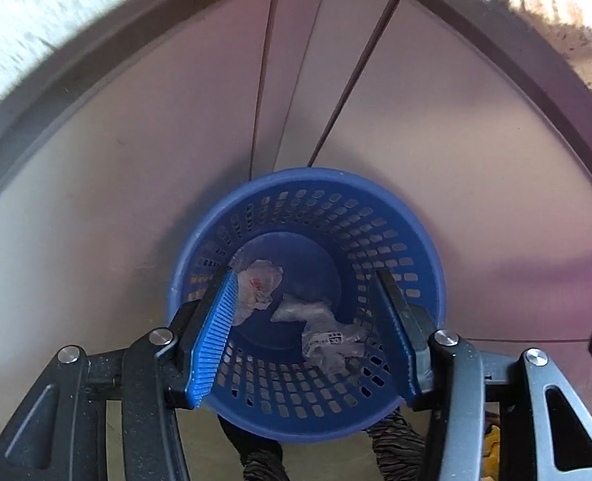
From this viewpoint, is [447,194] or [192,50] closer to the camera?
[192,50]

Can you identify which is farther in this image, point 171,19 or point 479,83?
point 479,83

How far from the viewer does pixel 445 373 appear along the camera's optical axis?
6.7 centimetres

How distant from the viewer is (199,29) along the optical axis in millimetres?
115

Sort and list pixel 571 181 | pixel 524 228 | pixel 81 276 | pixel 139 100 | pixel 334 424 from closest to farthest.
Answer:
pixel 139 100
pixel 571 181
pixel 81 276
pixel 524 228
pixel 334 424

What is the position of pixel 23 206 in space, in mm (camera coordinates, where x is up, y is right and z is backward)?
(9, -112, -97)

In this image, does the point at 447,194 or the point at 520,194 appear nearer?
the point at 520,194

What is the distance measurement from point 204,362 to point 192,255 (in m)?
0.192

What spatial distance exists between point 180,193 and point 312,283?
12.33 inches

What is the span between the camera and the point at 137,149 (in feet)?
0.483

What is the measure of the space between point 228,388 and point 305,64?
11.94 inches

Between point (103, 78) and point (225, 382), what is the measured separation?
282 mm

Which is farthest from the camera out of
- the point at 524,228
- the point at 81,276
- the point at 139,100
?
the point at 524,228

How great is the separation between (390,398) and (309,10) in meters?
0.333

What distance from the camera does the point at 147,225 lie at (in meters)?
0.222

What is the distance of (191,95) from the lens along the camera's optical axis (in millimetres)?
152

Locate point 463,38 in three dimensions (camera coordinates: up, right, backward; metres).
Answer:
(0.105, 0.091, -0.130)

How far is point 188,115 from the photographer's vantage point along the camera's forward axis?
165 mm

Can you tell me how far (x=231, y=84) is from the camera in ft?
0.587

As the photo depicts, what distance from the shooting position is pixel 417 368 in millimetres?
72

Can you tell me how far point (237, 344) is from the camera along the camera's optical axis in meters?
0.440

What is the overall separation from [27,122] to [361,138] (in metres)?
0.248

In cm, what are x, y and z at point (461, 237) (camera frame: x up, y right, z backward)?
(-0.1, 15.5, -27.6)
